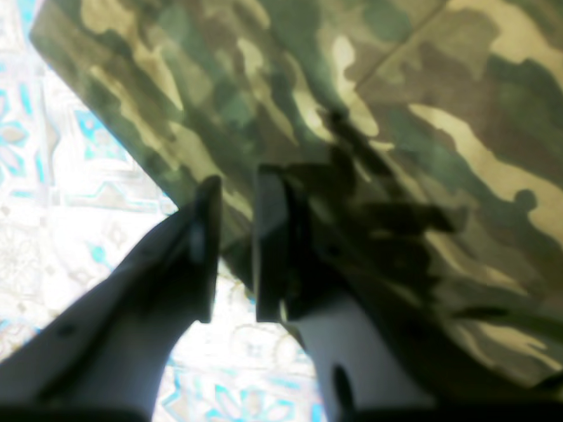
Distance of the surface at (317,190) from the lens?
Options: 16.3 cm | 25.5 cm | 6.7 cm | 10.4 cm
-> 16.3 cm
Estimate the true distance between the surface at (232,74) and the surface at (225,390).
Options: 8.9 cm | 4.3 cm | 18.5 cm | 2.1 cm
-> 18.5 cm
What distance separates the surface at (225,390) from the camera?
Options: 21.2 cm | 35.2 cm
-> 21.2 cm
The surface at (232,74) — depth?
Options: 10.4 cm | 6.9 cm | 15.8 cm
-> 15.8 cm
depth from camera for the surface at (457,168)
Options: 8.2 cm | 4.5 cm | 14.9 cm
-> 14.9 cm
Checking: how far is the surface at (543,108) from my camera right now?
Options: 50.7 cm | 26.3 cm | 13.6 cm | 97.6 cm
-> 13.6 cm
Is the camera more than 31 cm away from the surface at (271,62)?
Options: No | Yes
-> No
